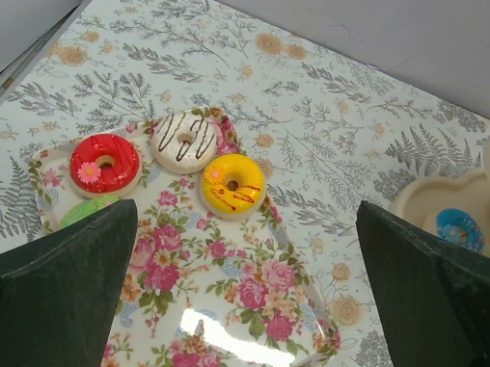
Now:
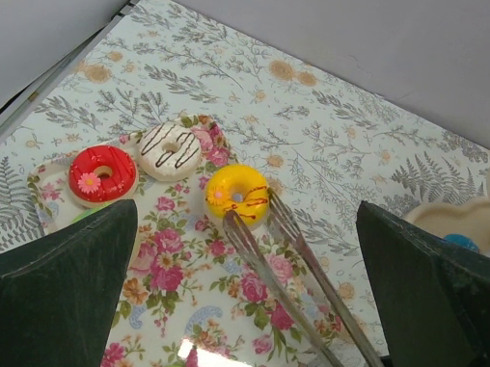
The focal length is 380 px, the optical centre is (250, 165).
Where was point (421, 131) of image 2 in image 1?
[417, 102]
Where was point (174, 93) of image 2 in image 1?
[155, 74]
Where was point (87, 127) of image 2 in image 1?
[64, 114]
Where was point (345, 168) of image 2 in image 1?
[338, 144]
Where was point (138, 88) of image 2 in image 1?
[117, 69]
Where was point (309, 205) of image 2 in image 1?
[301, 185]
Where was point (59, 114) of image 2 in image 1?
[34, 101]
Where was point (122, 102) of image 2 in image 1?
[101, 86]
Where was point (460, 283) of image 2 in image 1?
on the gripper
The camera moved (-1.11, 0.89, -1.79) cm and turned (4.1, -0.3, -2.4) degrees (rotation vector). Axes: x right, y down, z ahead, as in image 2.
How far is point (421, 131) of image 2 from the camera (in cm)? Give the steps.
Same point in image 1: (417, 102)
Lens distortion: small
Corrected for the turn = (417, 102) rotated by (-4.1, 0.3, 2.4) degrees = (420, 137)
Parallax in y = 137 - 131 = 6 px, too small to triangulate
Depth by eye: about 57.5 cm
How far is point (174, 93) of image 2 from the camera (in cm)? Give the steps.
Same point in image 1: (155, 74)
Lens distortion: small
Corrected for the turn = (155, 74) rotated by (-4.1, 0.3, 2.4) degrees = (162, 99)
Parallax in x = 162 - 174 = -12 px
Pixels from centre = 162 - 250 = -88 px
Depth = (focal length * move right - pixels from centre * move ahead) / parallax = (380 * (-1.11) - (-88) * (-1.79)) / (-12) = (-421.8 - 157.52) / (-12) = -579.32 / (-12) = 48.3 cm
